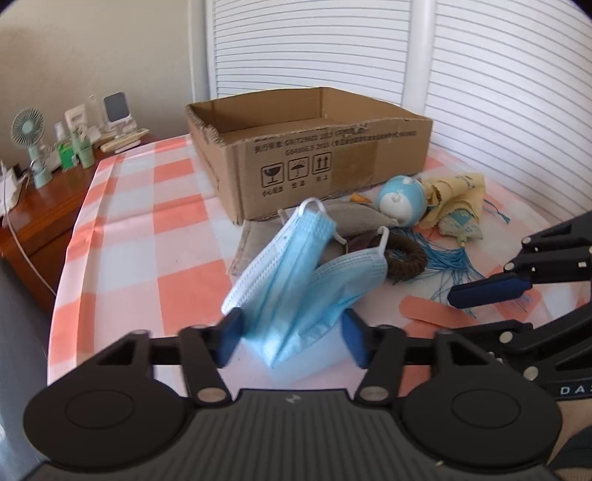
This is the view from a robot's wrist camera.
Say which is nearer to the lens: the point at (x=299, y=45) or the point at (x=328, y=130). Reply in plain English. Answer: Of the point at (x=299, y=45) and the point at (x=328, y=130), the shallower in depth is the point at (x=328, y=130).
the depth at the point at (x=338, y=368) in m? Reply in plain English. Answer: The camera sees the point at (x=338, y=368) at a depth of 0.15m.
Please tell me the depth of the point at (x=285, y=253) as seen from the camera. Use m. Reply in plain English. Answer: The camera sees the point at (x=285, y=253) at a depth of 0.15m.
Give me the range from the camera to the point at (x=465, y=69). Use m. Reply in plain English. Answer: Measured from the camera, the point at (x=465, y=69) is 0.35m away.
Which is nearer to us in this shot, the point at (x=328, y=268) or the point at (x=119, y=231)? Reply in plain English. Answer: Out of the point at (x=328, y=268) and the point at (x=119, y=231), closest to the camera is the point at (x=328, y=268).
